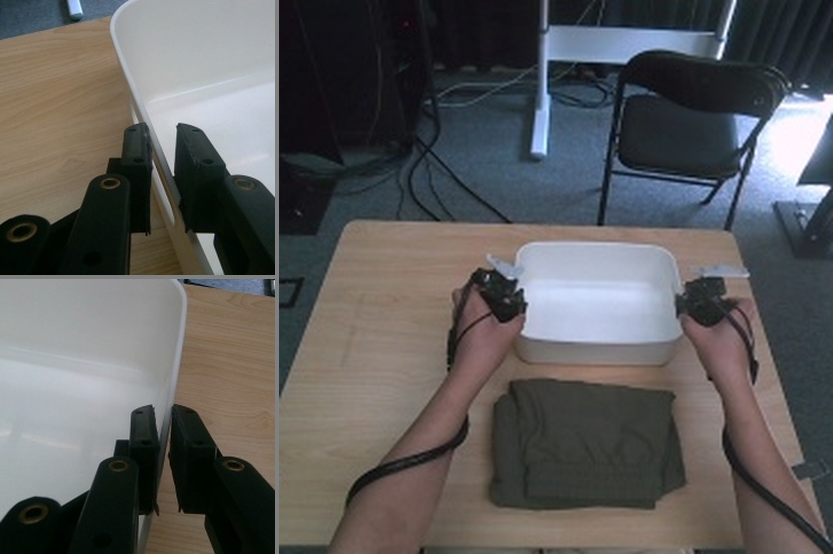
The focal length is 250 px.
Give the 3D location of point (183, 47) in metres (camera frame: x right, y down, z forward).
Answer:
(0.038, -0.074, 0.204)

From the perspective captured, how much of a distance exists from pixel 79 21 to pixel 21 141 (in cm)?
131.2

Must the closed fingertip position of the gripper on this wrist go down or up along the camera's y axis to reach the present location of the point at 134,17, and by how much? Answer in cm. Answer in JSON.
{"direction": "up", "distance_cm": 9.0}

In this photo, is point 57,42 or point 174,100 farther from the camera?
point 57,42

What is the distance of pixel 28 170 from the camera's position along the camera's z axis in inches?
7.95

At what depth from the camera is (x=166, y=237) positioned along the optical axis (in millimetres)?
168

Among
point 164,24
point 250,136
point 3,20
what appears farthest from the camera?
point 3,20

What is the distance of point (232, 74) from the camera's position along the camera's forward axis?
0.238m

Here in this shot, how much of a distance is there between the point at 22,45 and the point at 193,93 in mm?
205

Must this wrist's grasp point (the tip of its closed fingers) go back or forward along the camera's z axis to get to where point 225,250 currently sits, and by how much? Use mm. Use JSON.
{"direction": "back", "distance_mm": 42}

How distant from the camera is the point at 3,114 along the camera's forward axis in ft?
0.769

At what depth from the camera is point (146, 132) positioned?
99 millimetres

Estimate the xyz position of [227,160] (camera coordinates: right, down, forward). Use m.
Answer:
(0.072, 0.018, 0.199)

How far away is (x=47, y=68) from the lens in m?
0.266

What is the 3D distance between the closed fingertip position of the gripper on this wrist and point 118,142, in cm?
10.2

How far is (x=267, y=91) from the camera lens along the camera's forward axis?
23.2cm

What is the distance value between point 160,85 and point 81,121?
0.256 ft

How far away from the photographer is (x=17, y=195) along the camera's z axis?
191mm

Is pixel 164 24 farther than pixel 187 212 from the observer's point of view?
Yes

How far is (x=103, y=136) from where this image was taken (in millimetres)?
215

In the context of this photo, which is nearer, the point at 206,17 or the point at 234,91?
the point at 206,17

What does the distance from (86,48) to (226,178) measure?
0.249 meters

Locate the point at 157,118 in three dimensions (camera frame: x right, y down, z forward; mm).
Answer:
(18, -17, 221)

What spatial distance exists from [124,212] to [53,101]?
0.202 metres

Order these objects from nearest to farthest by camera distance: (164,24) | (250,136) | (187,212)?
(187,212), (164,24), (250,136)

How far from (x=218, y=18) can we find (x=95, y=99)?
0.415ft

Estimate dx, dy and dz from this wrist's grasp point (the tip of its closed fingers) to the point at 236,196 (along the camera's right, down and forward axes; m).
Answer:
(0.016, 0.008, -0.047)
